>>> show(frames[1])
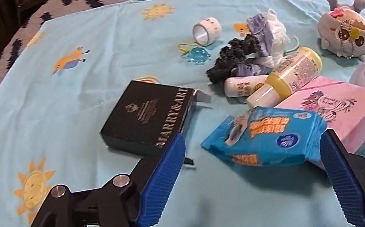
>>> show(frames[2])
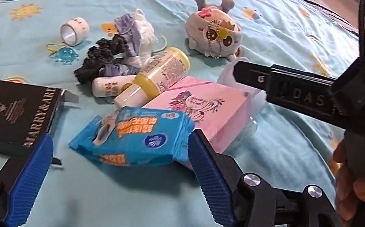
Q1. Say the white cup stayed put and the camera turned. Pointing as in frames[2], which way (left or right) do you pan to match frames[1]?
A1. left

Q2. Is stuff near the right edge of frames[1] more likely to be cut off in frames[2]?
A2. no

